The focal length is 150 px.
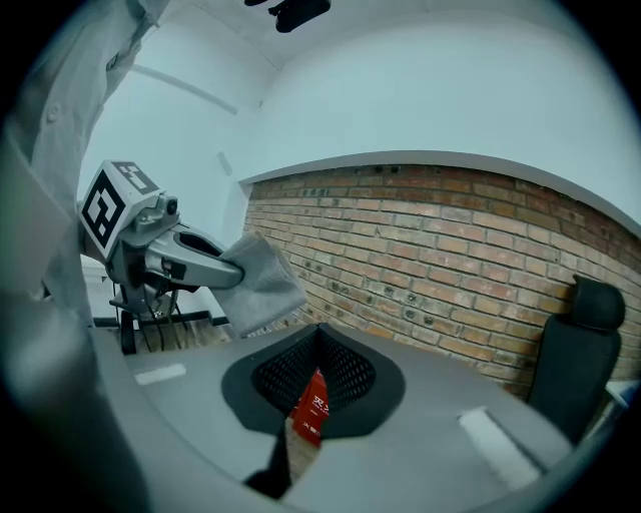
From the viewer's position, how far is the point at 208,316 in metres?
1.318

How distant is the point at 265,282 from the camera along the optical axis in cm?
16.6

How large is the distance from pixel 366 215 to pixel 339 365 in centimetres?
65.7

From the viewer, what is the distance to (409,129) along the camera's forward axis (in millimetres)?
417

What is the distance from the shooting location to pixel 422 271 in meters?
0.509

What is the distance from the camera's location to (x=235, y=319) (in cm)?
15.9

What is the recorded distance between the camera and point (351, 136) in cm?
56.0

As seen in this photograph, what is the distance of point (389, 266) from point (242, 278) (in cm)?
56.4

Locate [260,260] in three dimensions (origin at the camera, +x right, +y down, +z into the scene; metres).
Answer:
(-0.068, 0.010, 0.167)

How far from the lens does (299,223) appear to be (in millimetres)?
903

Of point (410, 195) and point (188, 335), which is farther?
point (188, 335)

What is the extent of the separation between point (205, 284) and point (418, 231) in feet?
2.129

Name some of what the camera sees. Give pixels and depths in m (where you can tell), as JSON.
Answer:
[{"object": "cloth", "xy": [261, 283], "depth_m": 0.166}, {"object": "box", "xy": [313, 407]}]

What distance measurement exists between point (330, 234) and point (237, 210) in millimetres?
1024

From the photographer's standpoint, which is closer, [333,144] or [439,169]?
[439,169]

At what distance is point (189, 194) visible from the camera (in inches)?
39.91

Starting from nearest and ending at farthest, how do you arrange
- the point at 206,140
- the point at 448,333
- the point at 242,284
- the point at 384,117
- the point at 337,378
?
the point at 337,378
the point at 242,284
the point at 448,333
the point at 384,117
the point at 206,140

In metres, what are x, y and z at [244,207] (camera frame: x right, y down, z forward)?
(-0.722, -0.421, 1.337)
